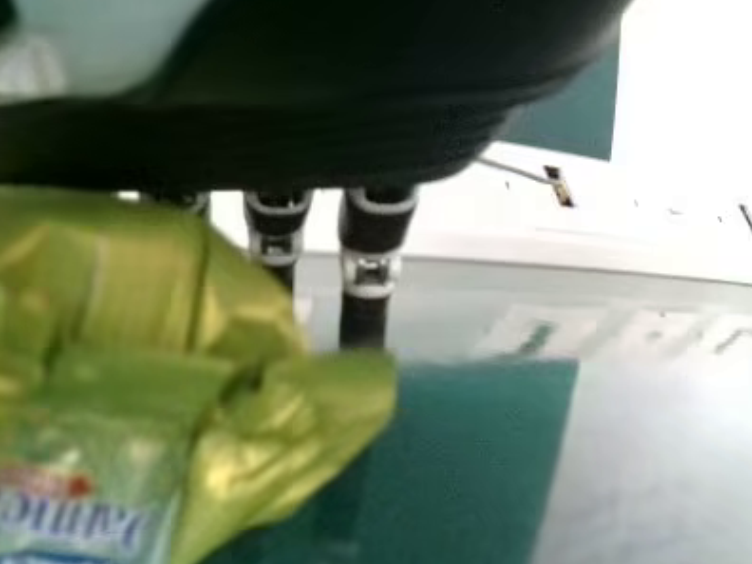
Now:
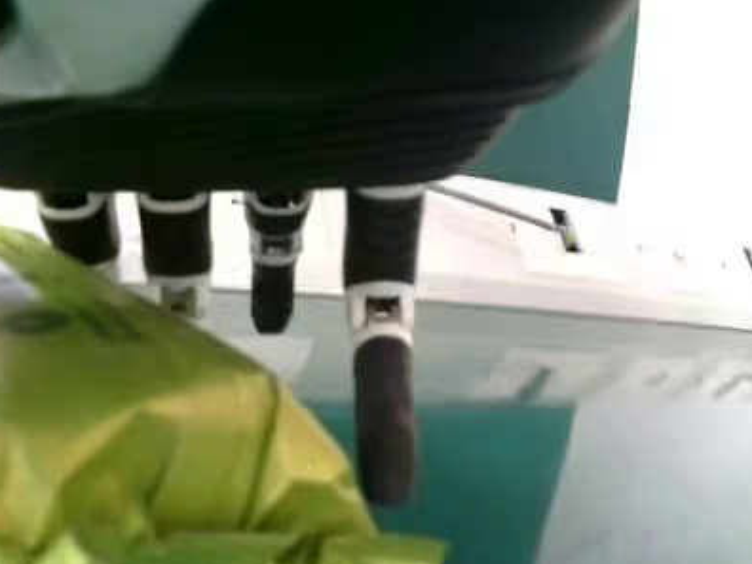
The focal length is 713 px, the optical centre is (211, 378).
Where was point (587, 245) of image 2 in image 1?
[582, 200]
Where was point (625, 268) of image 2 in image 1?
[622, 223]
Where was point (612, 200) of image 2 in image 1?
[606, 158]
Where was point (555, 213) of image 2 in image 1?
[549, 170]
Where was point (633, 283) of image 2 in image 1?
[630, 239]
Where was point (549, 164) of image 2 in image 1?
[543, 119]
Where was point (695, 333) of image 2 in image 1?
[693, 288]
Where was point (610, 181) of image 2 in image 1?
[605, 136]
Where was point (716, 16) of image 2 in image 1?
out of view
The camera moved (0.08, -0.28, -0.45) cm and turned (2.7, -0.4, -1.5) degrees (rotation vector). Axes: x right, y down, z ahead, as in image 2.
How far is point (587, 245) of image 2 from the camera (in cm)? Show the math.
In image 1: (582, 200)
Lens distortion: too large to triangulate
Depth by eye ≈ 53.2 cm
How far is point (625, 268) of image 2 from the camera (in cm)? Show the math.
In image 1: (622, 223)
Lens distortion: too large to triangulate
Depth by eye ≈ 53.2 cm
